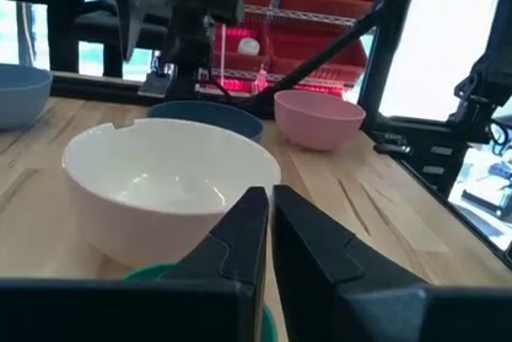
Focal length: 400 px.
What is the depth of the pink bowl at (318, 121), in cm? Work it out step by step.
Real span ≈ 13.5 cm
Edges: (275, 111), (356, 131)
Apparent span = √((356 - 275)² + (131 - 111)²) = 83 px
Depth = focal length × real span / apparent span = 400 × 13.5 / 83 = 65.1 cm
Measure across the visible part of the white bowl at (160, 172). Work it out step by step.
Real span ≈ 16.1 cm
Edges: (73, 202), (278, 172)
Apparent span = √((278 - 73)² + (202 - 172)²) = 207 px
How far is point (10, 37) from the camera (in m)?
3.16
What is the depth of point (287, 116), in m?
0.65
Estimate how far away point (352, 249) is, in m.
0.07
